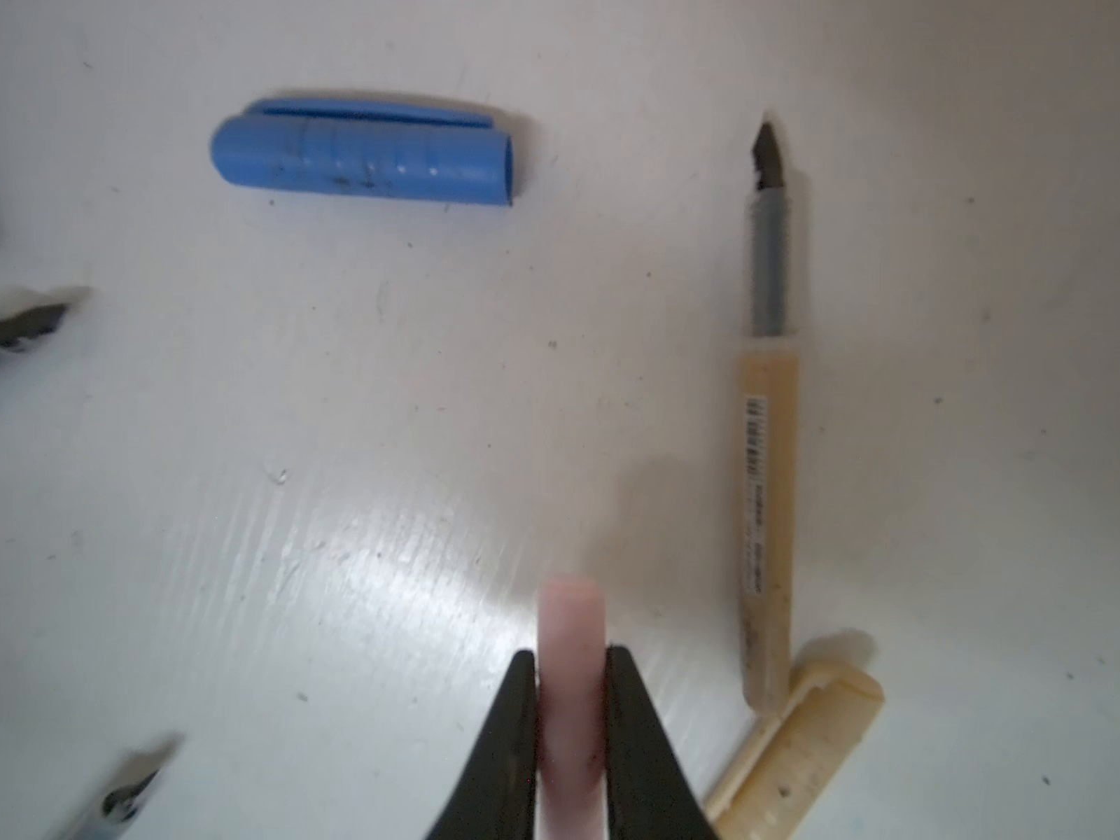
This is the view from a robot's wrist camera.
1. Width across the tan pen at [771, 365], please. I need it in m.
~0.011 meters
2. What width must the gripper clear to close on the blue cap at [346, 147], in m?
~0.018 meters
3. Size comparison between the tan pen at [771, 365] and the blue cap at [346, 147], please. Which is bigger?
the tan pen
